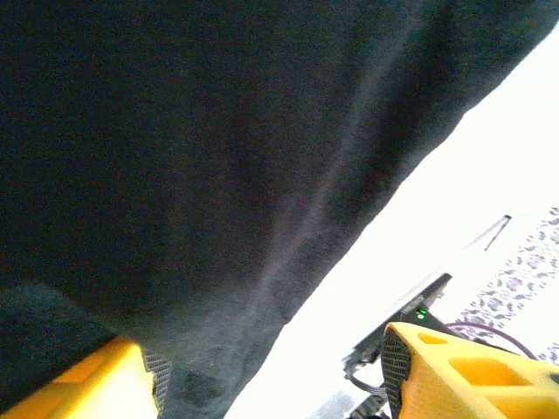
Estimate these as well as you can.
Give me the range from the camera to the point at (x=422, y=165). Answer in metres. The point at (x=422, y=165) sits about 0.167 metres away.
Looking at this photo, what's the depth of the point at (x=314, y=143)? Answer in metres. Somewhere near 0.094 metres.
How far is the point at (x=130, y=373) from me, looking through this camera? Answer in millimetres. The camera is 69 millimetres from the point at (x=130, y=373).
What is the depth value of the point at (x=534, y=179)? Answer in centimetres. Approximately 46.6 centimetres.
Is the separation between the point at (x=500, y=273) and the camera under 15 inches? no
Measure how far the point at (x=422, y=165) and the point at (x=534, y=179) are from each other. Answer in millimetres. Looks like 413 millimetres.
